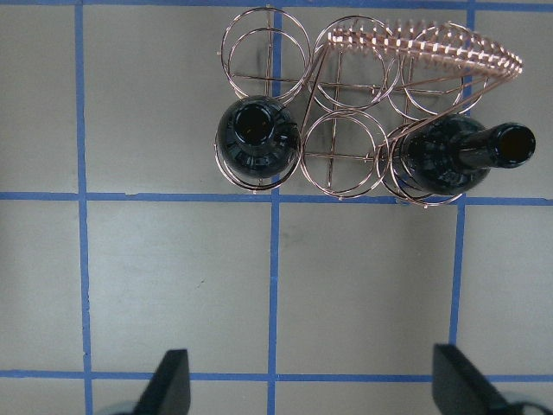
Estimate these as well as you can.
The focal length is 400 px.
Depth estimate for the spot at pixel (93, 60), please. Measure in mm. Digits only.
491
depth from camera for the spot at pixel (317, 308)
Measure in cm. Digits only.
52.4
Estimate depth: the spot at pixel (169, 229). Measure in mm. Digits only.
513
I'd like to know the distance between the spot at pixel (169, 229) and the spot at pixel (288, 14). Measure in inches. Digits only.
11.8
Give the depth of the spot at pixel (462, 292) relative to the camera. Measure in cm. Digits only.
52.3
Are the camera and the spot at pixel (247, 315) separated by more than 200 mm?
Yes
